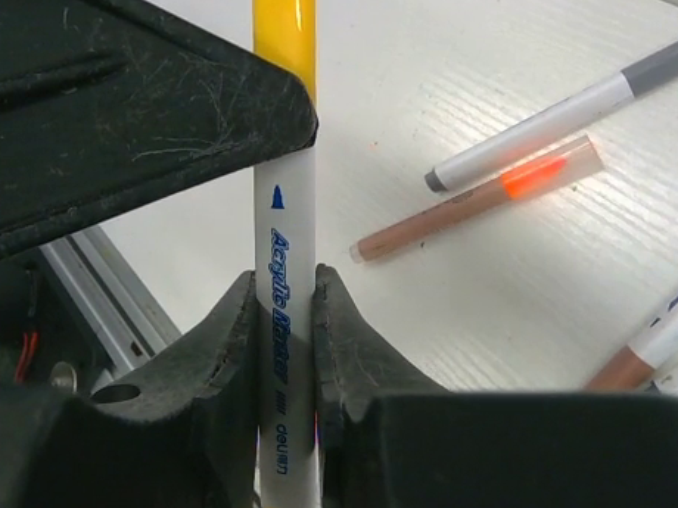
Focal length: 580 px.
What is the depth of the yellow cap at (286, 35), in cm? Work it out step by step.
Actual size: about 1.2 cm
Edges: (254, 36), (315, 35)
Apparent size = sqrt((315 - 254)^2 + (36 - 35)^2) = 61 px
Distance from the camera = focal length * actual size / apparent size = 580 * 1.2 / 61 = 11.4 cm
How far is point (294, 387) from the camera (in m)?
0.119
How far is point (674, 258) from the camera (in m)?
0.215
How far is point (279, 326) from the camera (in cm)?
11.8
